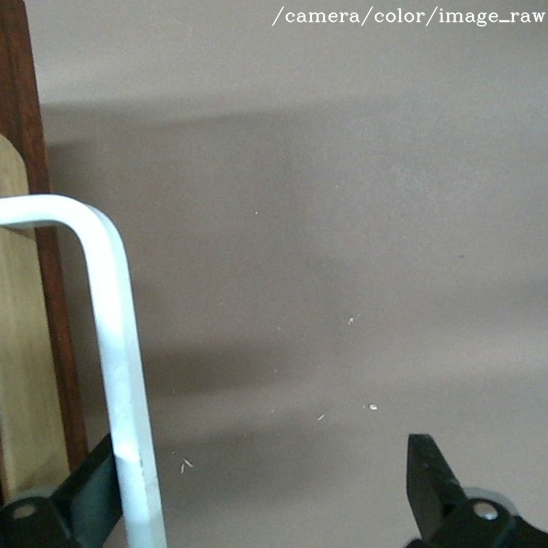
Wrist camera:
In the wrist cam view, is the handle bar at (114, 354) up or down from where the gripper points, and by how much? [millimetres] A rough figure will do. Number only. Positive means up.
48

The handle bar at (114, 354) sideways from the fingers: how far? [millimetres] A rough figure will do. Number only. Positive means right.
-40

